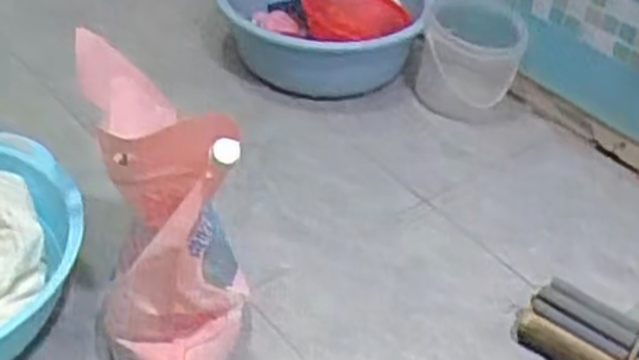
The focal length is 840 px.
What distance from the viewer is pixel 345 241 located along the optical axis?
3.684 feet

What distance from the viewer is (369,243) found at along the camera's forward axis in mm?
1121

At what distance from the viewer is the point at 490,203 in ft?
3.865

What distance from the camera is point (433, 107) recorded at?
1.396m

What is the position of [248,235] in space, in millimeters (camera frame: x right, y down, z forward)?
(-89, 70, 1074)

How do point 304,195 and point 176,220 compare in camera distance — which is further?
point 304,195

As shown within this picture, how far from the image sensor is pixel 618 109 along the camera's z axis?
49.59 inches

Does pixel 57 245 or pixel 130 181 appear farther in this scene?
pixel 57 245

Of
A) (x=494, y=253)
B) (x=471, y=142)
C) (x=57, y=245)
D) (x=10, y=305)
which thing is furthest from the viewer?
(x=471, y=142)

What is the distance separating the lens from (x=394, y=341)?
980mm

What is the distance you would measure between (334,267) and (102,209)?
32.4 cm

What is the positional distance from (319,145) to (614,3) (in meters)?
0.493

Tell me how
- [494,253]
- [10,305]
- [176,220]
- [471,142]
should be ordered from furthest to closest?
[471,142] → [494,253] → [10,305] → [176,220]

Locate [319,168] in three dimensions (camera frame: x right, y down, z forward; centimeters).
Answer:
(0.0, -1.6, 124.9)

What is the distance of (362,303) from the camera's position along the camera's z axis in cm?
102.5

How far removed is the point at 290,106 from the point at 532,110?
1.323 feet

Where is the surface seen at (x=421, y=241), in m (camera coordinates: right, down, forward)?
(0.136, 0.082, 1.124)

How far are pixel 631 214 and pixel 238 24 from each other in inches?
26.22

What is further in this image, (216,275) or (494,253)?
(494,253)

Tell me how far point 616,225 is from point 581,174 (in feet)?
0.415

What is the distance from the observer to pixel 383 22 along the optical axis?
1594mm

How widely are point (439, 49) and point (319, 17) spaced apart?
13.59 inches

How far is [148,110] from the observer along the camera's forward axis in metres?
0.866
